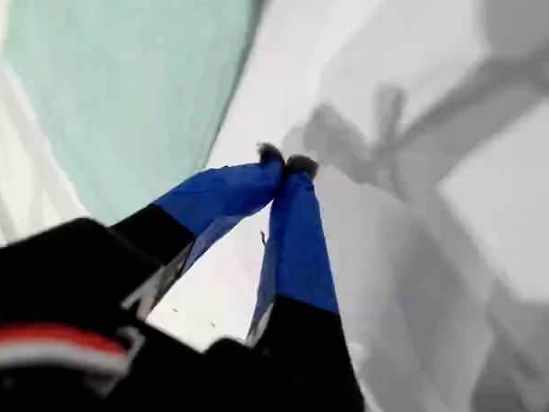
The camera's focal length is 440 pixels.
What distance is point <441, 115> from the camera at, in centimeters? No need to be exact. 14cm
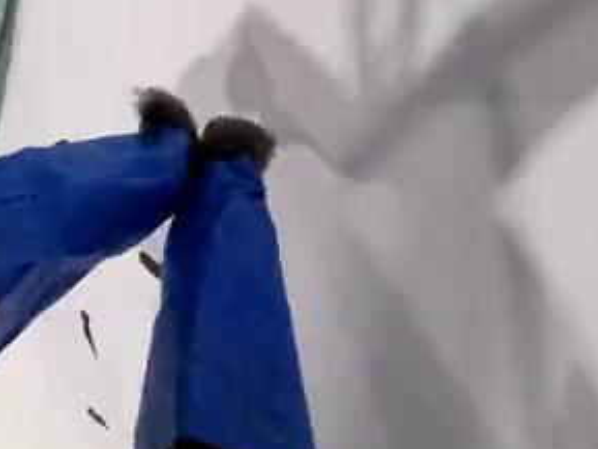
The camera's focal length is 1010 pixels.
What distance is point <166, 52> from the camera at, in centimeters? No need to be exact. 19cm
